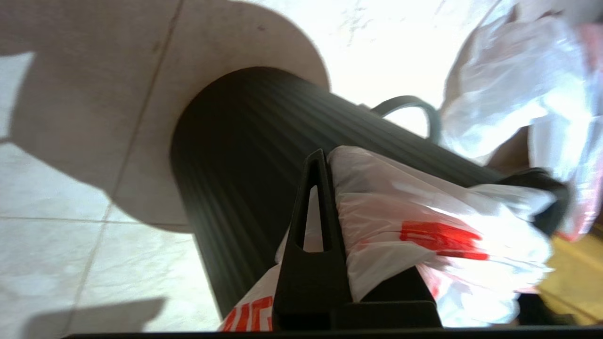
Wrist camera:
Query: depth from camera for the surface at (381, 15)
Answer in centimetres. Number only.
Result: 37.3
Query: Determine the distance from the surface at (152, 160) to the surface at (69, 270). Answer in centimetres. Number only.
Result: 15.8
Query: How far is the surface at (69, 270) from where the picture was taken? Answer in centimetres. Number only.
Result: 33.6
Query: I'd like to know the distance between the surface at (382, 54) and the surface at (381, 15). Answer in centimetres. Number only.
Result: 5.0
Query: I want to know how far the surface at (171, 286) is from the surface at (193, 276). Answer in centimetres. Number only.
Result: 3.2
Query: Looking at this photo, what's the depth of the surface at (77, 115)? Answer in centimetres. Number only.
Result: 26.3
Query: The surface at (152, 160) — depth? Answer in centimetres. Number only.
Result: 32.0
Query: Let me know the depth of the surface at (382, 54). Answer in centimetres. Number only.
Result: 40.8
